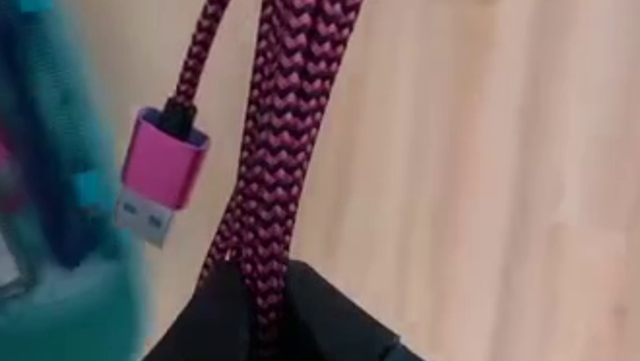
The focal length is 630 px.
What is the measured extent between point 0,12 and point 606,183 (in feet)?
1.07

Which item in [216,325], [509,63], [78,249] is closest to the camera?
[216,325]

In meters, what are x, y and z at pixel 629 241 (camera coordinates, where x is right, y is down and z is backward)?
(0.159, 0.032, -0.367)

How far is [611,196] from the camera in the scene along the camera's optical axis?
0.36m

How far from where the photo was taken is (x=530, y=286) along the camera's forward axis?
36.0 centimetres

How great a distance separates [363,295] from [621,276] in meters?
0.14

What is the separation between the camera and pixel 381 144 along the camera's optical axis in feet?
1.13

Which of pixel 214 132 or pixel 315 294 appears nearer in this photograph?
pixel 315 294

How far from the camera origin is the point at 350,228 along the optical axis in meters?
0.34

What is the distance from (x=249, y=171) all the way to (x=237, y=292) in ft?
0.06

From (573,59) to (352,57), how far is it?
0.12 m

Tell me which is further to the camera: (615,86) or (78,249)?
(615,86)

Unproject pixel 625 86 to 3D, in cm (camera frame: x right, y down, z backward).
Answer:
(15.5, -4.9, -36.1)

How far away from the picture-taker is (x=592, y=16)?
0.36m

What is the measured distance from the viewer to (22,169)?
0.30 m

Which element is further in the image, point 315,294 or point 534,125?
point 534,125

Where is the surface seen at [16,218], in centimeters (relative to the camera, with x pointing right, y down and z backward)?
(-15.7, 2.0, -30.6)

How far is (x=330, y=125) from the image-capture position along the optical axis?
33.8 cm

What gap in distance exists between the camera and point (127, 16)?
1.043 feet

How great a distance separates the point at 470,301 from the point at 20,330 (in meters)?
0.24

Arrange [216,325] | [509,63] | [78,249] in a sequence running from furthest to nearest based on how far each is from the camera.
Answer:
1. [509,63]
2. [78,249]
3. [216,325]

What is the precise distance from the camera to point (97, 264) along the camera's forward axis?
0.31 metres

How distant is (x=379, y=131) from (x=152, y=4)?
136 mm
